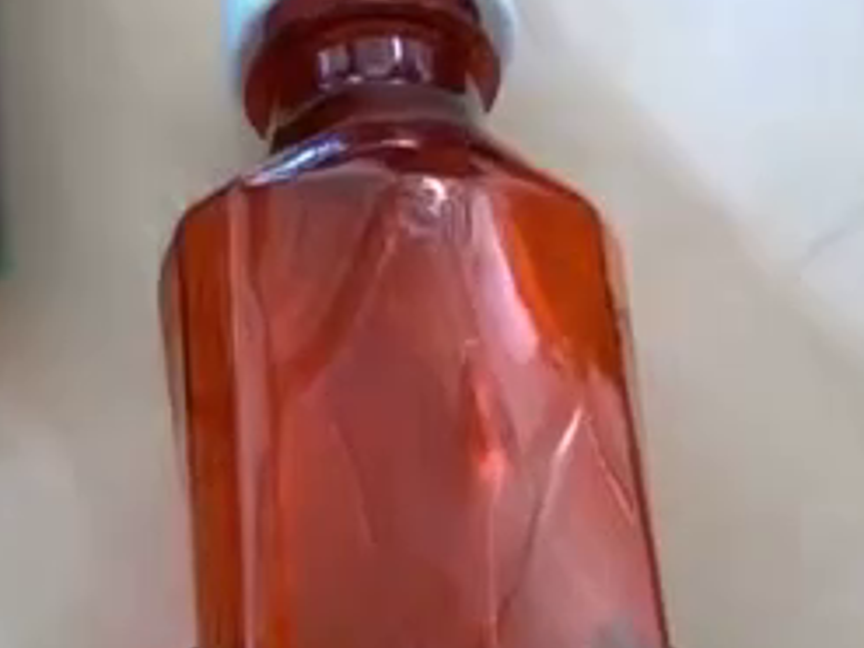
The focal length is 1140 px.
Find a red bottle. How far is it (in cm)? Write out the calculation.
Pixel: (411, 534)
Edges: (184, 444), (634, 407)
Span in the image = sqrt((634 - 184)**2 + (444 - 407)**2) = 452 px
Physical span ~ 3.1 cm
Depth = focal length * physical span / span in the image = 1140 * 3.1 / 452 = 7.8 cm
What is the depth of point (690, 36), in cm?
12.4
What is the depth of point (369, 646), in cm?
7.0
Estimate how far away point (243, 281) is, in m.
0.079
